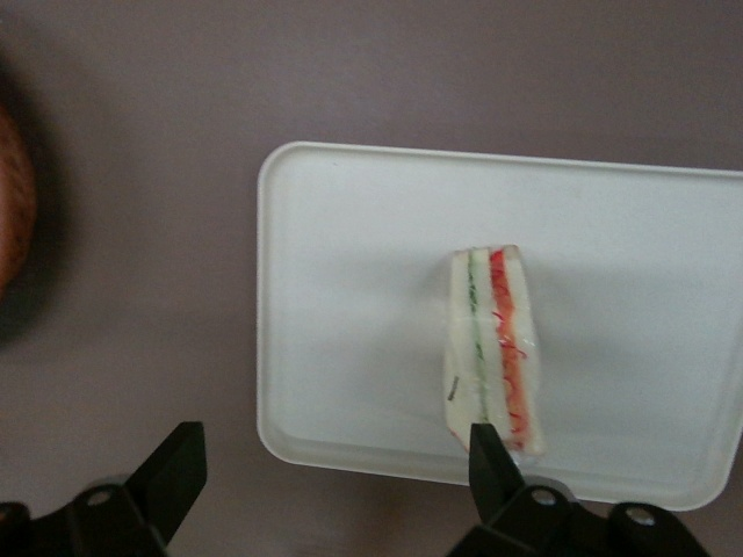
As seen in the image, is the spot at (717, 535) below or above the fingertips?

below

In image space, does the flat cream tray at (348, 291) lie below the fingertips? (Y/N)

N

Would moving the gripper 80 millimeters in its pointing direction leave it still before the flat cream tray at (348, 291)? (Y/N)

Y

